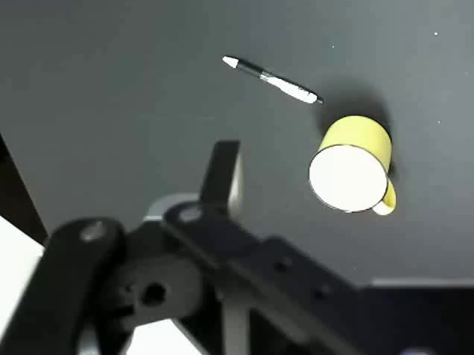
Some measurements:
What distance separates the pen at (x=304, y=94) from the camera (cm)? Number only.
70.5
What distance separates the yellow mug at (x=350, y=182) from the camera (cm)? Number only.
64.5
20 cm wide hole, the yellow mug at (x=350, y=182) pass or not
Yes
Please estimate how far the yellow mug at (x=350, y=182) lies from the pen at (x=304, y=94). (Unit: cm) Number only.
13.1
